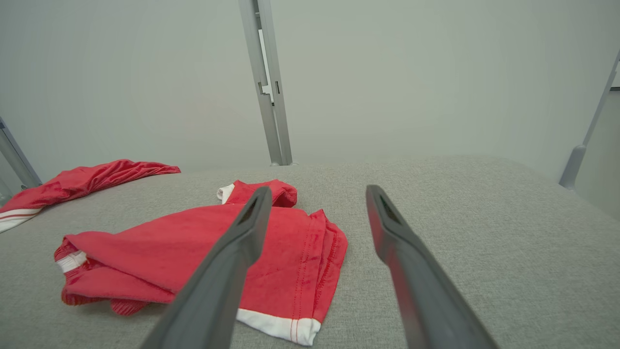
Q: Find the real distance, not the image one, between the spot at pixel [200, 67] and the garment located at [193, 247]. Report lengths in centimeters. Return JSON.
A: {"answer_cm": 65.2}
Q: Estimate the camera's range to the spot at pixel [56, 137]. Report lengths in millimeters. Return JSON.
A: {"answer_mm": 832}
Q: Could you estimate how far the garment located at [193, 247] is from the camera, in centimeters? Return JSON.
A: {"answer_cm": 22.9}
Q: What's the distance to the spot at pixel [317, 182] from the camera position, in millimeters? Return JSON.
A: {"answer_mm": 412}
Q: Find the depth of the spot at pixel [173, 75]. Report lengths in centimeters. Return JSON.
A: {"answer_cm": 71.9}
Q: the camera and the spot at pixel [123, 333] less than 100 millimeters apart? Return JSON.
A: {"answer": false}
